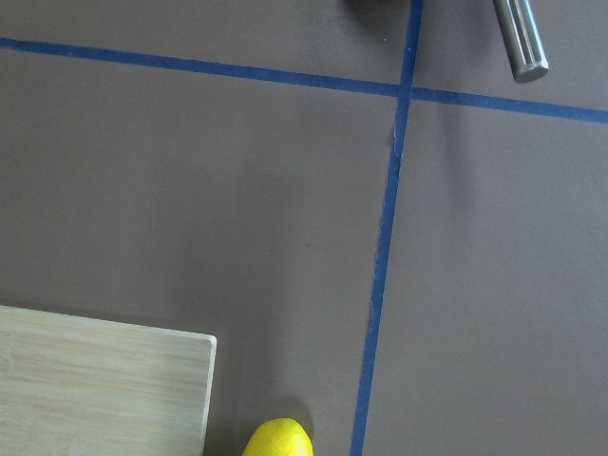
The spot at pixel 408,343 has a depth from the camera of 37.0 centimetres.
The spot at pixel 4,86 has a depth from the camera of 38.7 centimetres.
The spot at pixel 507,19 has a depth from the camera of 26.4 centimetres.
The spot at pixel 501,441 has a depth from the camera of 36.6 centimetres.
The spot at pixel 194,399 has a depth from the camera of 36.4 centimetres.
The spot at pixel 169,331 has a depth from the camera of 37.1 centimetres.
